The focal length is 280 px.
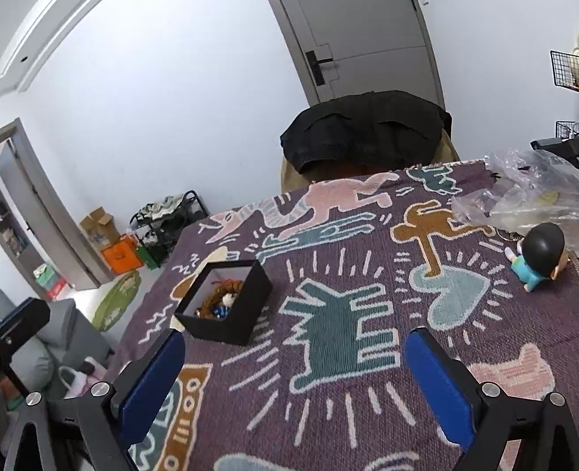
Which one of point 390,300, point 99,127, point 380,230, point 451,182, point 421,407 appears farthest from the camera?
point 99,127

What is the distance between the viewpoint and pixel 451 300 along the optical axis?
0.967ft

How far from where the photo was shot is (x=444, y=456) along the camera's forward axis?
158 millimetres

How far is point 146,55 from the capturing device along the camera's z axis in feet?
4.78

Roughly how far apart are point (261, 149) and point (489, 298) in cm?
178.5

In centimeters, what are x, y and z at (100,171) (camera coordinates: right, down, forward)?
(-169.3, -60.3, 200.9)

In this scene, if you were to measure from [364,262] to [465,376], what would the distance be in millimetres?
349

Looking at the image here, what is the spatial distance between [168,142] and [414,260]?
1.98 m

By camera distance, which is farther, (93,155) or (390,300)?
(93,155)

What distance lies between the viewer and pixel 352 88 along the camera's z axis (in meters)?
1.55

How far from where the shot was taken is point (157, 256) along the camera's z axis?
2.27 meters

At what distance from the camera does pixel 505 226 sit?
0.29 metres

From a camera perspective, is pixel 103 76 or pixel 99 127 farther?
pixel 99 127

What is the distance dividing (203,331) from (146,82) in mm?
1974

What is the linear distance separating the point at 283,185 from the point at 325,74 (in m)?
1.12

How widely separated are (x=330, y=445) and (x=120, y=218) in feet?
8.90

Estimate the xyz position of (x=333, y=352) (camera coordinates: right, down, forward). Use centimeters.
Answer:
(5.3, 13.7, 30.2)

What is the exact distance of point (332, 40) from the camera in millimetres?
1372

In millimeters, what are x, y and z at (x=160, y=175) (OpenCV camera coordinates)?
(-1041, -498, 2016)

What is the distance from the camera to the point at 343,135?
29.00 inches

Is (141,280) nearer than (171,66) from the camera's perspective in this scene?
No

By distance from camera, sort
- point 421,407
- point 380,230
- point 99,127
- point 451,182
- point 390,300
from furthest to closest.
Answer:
1. point 99,127
2. point 451,182
3. point 380,230
4. point 390,300
5. point 421,407

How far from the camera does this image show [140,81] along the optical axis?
1572mm
